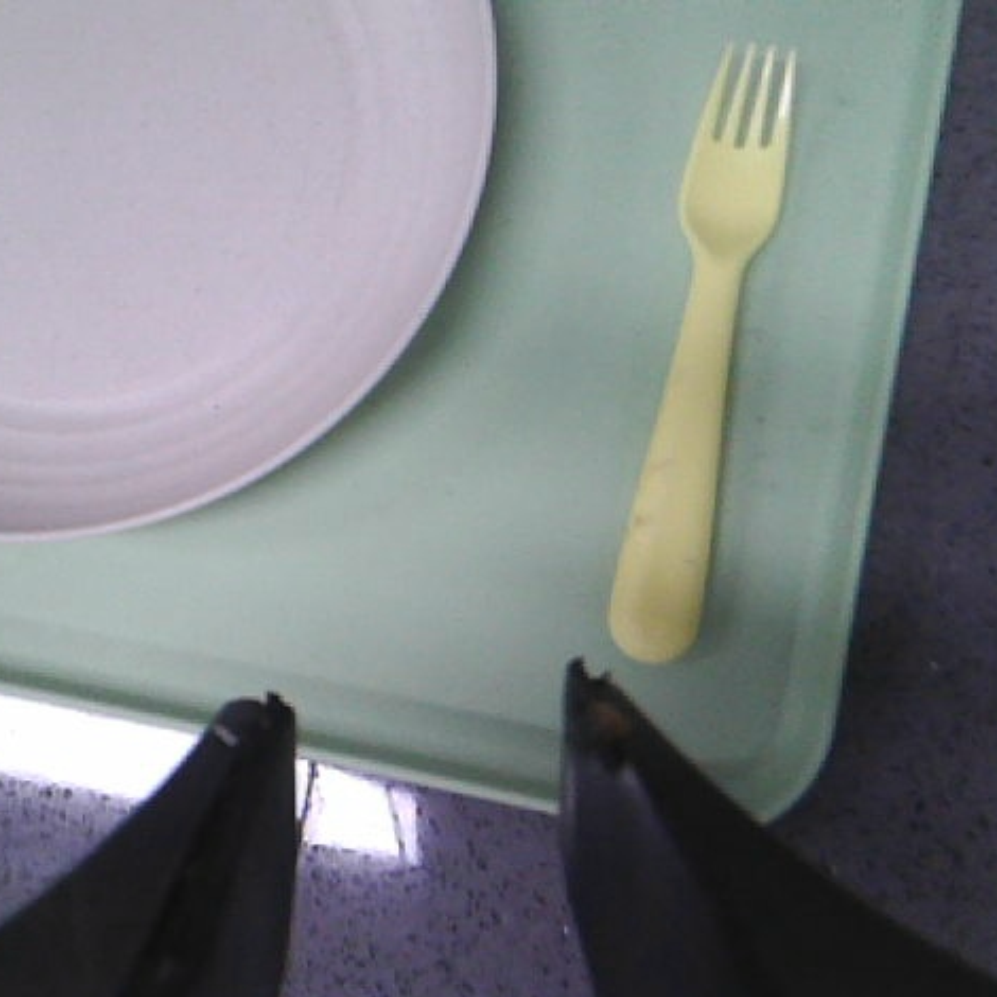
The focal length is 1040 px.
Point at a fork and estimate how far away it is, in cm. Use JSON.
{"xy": [739, 153], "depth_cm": 27.8}
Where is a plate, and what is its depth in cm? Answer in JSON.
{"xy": [145, 232], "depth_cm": 28.2}
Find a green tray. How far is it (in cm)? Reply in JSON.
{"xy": [408, 582], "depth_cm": 27.2}
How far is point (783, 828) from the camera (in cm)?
26.2
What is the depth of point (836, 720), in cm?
26.5
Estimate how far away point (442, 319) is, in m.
0.28
